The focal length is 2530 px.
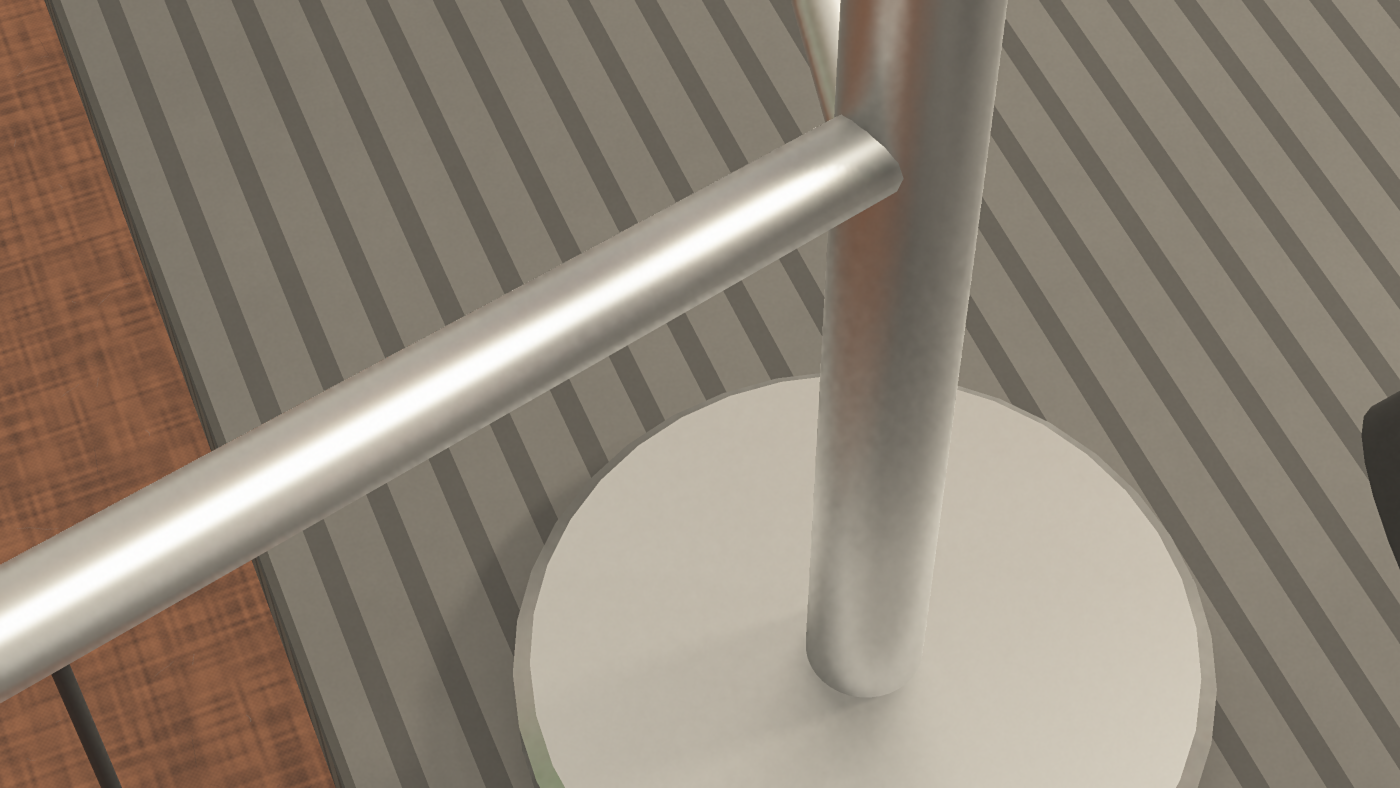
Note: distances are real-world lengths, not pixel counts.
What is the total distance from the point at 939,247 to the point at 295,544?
170 millimetres

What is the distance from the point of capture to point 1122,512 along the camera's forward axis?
434mm

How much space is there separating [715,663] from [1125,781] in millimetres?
69

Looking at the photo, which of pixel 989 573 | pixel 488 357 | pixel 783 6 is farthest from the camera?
pixel 783 6

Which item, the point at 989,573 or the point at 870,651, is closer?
the point at 870,651

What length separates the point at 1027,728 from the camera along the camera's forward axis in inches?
16.14

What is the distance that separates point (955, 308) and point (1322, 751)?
0.134 meters

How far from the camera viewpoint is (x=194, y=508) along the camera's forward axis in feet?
0.817

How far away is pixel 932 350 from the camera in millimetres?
338

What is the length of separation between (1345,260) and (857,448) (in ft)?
0.542

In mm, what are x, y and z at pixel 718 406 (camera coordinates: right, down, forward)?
(3, 2, 447)

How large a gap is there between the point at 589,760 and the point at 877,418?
0.091m

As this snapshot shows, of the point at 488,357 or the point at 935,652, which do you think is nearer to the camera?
the point at 488,357

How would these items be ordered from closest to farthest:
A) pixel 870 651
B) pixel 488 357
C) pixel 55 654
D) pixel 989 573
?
pixel 55 654
pixel 488 357
pixel 870 651
pixel 989 573

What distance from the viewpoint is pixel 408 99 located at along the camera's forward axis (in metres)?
0.509

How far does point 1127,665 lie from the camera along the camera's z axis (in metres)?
0.417

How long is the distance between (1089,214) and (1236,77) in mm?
48

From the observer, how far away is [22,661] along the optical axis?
238 millimetres

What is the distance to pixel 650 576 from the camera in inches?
16.82

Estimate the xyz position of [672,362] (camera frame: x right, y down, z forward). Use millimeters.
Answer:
(-5, -6, 470)

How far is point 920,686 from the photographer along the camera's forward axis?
1.360 ft

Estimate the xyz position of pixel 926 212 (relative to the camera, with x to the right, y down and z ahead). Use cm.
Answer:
(2.8, -2.2, 31.3)
